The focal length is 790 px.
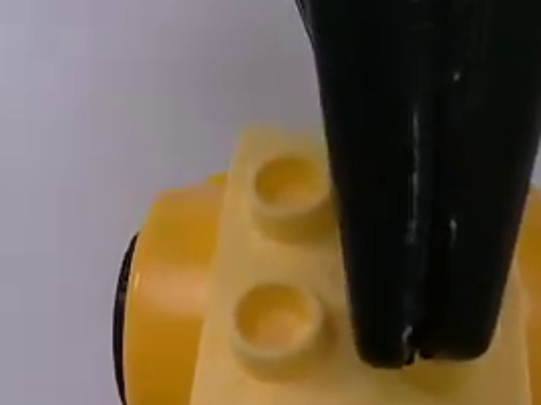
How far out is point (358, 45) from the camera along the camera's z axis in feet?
0.18

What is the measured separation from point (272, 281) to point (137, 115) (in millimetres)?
90

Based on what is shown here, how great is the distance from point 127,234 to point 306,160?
0.207 feet

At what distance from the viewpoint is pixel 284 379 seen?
71 millimetres

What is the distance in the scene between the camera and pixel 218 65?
165 millimetres

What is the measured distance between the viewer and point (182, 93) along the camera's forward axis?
0.16 metres

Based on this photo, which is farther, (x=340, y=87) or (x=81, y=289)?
(x=81, y=289)

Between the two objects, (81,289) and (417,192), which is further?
(81,289)

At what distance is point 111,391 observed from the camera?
0.12 metres

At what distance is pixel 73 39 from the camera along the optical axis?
0.573ft

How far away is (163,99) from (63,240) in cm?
3.7

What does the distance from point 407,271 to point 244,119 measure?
9.7cm

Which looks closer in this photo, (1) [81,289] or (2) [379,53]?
(2) [379,53]

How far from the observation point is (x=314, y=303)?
0.240ft

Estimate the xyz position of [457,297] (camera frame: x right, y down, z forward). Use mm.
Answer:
(15, 7, 61)

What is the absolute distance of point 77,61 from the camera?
0.557ft

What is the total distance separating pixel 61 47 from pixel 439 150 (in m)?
0.13

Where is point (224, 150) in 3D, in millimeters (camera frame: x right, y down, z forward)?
(-8, -9, 149)

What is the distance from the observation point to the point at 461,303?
0.06 m

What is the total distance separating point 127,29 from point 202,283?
0.329ft

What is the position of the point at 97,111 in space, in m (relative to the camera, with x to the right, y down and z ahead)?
(-0.033, -0.017, 0.159)
